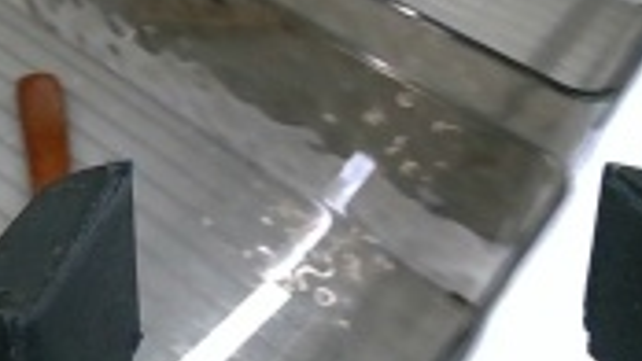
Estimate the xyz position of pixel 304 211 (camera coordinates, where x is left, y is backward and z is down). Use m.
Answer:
(0.006, -0.267, 0.010)

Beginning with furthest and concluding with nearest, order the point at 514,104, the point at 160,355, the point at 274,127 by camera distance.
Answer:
the point at 274,127 > the point at 160,355 > the point at 514,104

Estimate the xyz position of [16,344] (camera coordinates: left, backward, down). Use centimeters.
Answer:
(2.6, -6.7, 1.4)

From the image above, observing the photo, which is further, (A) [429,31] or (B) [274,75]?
(B) [274,75]

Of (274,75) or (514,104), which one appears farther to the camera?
(274,75)

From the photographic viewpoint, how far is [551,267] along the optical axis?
263 millimetres

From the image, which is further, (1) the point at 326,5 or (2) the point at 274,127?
(2) the point at 274,127

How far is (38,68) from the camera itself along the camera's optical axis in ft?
0.977

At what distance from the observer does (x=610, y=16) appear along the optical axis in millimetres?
343

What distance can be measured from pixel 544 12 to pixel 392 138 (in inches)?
5.75

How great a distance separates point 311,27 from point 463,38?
4.5 centimetres

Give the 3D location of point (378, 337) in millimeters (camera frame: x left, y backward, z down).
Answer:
(-17, -243, 47)

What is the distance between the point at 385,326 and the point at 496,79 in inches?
3.35

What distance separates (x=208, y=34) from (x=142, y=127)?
2.01 inches

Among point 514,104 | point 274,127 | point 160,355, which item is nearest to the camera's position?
point 514,104

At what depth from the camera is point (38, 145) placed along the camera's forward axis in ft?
0.877

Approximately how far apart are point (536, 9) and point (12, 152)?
0.720 ft

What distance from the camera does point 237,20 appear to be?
24.1 centimetres

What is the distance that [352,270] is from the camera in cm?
25.6

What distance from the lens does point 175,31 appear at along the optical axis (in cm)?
26.2

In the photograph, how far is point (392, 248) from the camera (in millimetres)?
259

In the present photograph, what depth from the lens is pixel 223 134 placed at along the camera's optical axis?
281 mm

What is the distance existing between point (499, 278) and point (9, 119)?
0.587 feet
